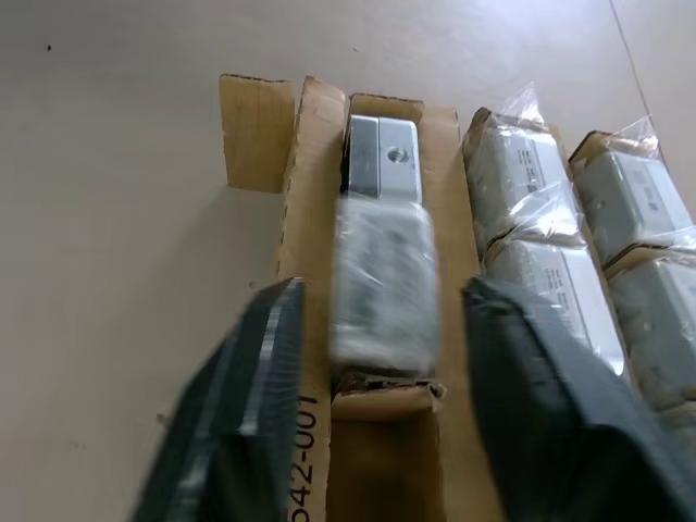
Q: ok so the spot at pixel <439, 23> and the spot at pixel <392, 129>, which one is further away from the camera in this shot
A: The spot at pixel <439, 23>.
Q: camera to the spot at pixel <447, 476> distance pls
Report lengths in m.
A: It's roughly 0.086 m from the lens.
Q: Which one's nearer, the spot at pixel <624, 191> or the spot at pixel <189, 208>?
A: The spot at pixel <624, 191> is in front.
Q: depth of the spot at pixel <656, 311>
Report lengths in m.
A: Around 0.111 m.
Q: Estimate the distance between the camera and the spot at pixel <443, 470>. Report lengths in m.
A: It's roughly 0.086 m from the lens.
